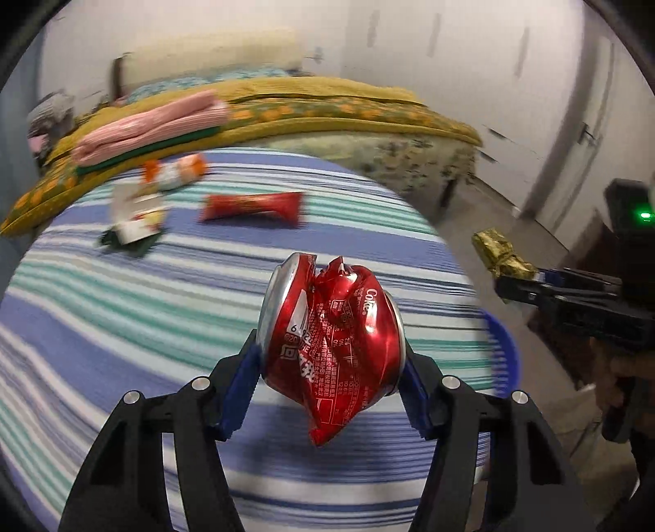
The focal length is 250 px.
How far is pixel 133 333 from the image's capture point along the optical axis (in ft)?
0.536

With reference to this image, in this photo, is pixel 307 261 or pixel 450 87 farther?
pixel 450 87

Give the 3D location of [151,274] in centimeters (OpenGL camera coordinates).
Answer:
(-17.7, -0.1, -20.8)

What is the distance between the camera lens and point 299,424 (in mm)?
145

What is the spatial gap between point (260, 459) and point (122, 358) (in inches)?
5.40

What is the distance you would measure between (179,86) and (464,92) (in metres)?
2.140

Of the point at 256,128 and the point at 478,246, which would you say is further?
the point at 256,128

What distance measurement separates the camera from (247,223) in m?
0.276

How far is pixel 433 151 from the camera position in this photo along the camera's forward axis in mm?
833

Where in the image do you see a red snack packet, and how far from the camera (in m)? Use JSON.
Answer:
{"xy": [254, 207], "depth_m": 0.264}

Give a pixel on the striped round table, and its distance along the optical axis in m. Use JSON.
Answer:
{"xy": [123, 311], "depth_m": 0.174}

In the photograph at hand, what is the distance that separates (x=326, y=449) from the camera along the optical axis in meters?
0.135

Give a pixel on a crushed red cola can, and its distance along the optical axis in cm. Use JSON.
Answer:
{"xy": [334, 336], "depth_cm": 9.4}

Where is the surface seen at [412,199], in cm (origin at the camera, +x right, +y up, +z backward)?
(47.3, 41.0, -128.7)

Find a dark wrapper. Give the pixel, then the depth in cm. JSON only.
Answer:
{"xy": [140, 246], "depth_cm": 22.8}

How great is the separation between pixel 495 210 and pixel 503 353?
1.710m

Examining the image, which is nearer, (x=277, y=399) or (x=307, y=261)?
(x=307, y=261)

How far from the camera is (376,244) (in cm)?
28.1

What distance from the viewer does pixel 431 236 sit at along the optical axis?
0.311 meters

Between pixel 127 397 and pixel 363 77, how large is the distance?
299.5 cm

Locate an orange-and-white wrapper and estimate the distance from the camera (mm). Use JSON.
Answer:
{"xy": [176, 172], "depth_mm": 301}

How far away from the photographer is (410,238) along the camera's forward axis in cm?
30.0
